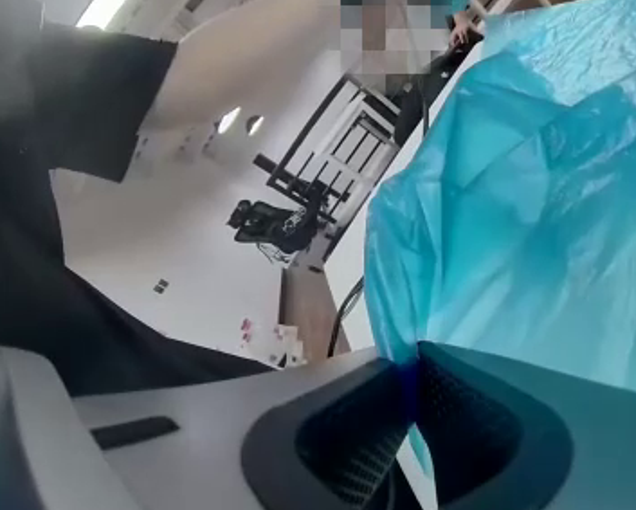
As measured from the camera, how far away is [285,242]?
249.5 centimetres

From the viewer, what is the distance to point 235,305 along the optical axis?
299.2cm

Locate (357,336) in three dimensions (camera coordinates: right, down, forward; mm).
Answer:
(46, 102, 344)

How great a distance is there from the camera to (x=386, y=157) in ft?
9.279

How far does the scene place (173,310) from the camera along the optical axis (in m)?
2.642

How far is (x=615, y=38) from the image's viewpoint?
0.110 m

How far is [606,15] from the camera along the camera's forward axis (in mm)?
116

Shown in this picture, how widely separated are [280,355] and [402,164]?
90.66 inches

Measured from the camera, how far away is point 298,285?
369.2cm

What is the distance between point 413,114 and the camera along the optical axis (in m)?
1.377

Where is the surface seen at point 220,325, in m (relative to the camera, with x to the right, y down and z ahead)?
(-0.930, 0.663, 2.709)

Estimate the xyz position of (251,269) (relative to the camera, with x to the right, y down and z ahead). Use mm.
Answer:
(-853, 190, 3690)

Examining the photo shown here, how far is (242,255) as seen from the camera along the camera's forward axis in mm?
3817
